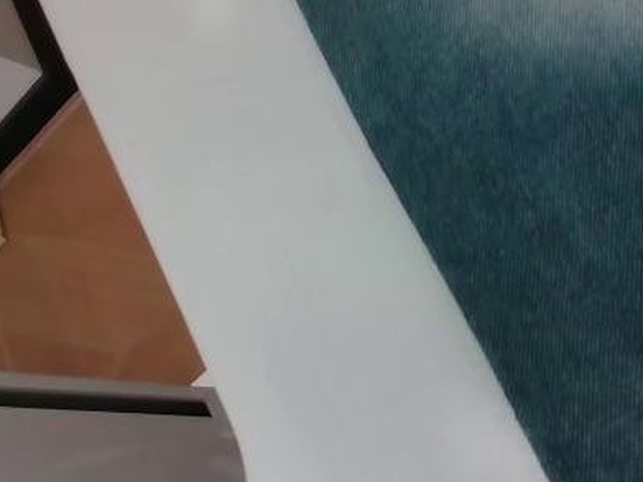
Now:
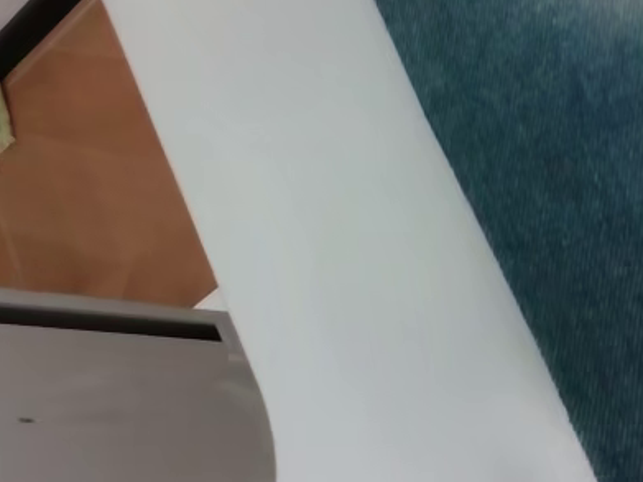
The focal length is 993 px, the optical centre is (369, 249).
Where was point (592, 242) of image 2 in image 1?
[527, 249]
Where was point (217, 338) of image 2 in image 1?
[207, 413]
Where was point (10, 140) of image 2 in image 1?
[1, 241]
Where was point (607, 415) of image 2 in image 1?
[550, 409]
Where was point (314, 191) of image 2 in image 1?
[272, 227]
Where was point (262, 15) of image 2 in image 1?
[217, 70]
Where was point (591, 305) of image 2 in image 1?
[529, 307]
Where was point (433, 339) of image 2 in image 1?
[387, 355]
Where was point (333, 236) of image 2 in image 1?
[290, 266]
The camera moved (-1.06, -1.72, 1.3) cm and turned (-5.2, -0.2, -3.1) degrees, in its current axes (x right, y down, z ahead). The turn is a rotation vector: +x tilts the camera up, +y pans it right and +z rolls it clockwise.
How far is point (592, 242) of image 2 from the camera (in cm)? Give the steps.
In image 1: (527, 249)
Lens distortion: small
Corrected for the turn = (527, 249) rotated by (5.2, 0.2, 3.1) degrees = (533, 167)
Parallax in y = 167 - 242 = -75 px
Pixels from centre = 167 - 249 = -82 px
Depth = (focal length * move down - pixels from centre * move ahead) / parallax = (993 * (-1.72) - (-82) * 1.3) / (-75) = (-1707.96 - (-106.6)) / (-75) = -1601.36 / (-75) = 21.4 cm
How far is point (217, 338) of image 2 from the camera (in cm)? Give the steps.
In image 1: (207, 413)
Lens distortion: small
Corrected for the turn = (207, 413) rotated by (5.2, 0.2, 3.1) degrees = (206, 313)
Parallax in y = 313 - 338 = -25 px
Pixels from centre = 313 - 249 = 64 px
Depth = (focal length * move down - pixels from centre * move ahead) / parallax = (993 * (-1.72) - 64 * 1.3) / (-25) = (-1707.96 - 83.2) / (-25) = -1791.16 / (-25) = 71.6 cm
